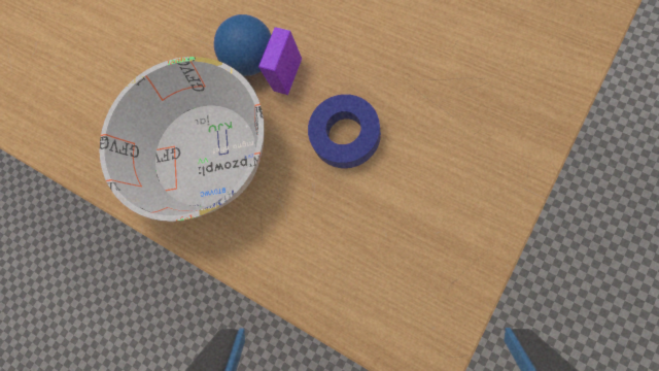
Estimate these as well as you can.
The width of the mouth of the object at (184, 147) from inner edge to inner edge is 13.9 cm.
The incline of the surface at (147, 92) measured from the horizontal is 72°.
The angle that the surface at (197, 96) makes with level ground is 68°.
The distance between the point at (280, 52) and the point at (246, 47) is 3.3 cm.
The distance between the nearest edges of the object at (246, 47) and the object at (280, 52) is 0.5 cm.
